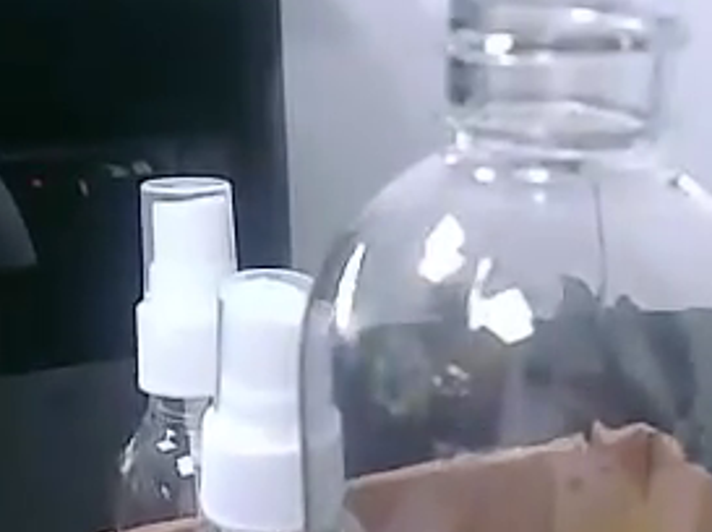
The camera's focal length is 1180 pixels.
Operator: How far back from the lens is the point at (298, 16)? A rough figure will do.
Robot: Maybe 171 cm.
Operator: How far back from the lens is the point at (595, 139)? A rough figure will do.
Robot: Maybe 9 cm.
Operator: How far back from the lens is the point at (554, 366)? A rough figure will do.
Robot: Maybe 9 cm.
